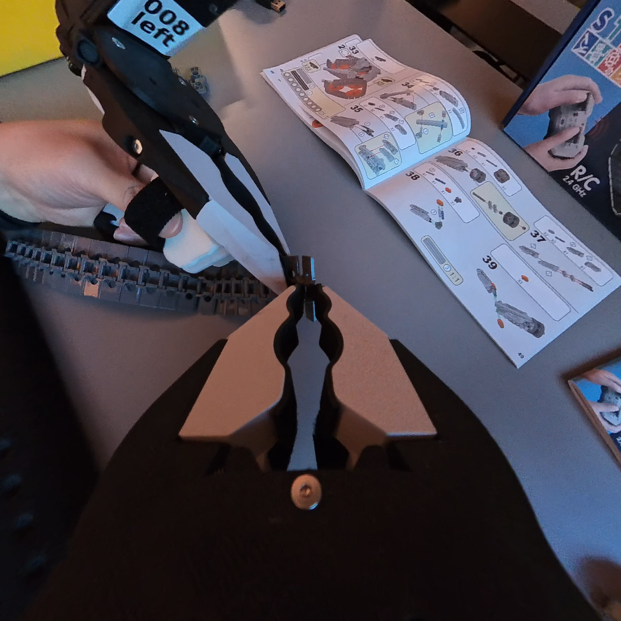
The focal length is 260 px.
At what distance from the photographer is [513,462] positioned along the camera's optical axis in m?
0.168

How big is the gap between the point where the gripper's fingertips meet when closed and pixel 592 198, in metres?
0.268

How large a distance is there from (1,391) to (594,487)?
1.215 ft

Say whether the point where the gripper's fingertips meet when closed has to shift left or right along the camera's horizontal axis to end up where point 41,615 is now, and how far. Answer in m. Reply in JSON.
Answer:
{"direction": "left", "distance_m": 0.039}

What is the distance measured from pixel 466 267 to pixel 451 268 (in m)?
0.013

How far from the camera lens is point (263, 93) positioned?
269mm

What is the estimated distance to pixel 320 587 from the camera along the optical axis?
0.040 meters

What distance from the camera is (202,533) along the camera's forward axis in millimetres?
45

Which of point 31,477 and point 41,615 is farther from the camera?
point 31,477

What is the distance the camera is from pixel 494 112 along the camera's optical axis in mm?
268

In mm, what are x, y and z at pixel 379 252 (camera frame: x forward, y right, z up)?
(215, 57, 48)

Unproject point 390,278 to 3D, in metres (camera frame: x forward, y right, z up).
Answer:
(0.208, 0.064, 0.025)

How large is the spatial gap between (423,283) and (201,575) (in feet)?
0.681

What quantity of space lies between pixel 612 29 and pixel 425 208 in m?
0.152

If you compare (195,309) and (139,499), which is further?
(195,309)

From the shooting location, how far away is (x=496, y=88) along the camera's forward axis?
279 millimetres

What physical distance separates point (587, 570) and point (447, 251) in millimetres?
214

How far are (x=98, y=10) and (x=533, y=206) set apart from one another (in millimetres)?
321

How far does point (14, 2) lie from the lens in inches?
9.14

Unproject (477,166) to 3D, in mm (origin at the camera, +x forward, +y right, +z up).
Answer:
(235, 151, 130)

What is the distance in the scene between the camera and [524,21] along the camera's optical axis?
12.48 inches

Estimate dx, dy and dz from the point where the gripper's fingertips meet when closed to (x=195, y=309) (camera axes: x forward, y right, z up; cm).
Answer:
(4.2, -8.5, -1.3)

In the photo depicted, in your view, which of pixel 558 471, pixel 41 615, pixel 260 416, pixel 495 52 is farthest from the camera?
pixel 495 52

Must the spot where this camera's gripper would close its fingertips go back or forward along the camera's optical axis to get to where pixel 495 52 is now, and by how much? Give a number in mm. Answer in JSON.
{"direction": "forward", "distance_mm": 145}

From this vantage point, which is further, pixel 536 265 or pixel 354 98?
pixel 354 98

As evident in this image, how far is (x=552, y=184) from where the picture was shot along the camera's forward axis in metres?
0.240

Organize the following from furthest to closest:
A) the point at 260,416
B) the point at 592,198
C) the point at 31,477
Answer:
the point at 592,198
the point at 31,477
the point at 260,416
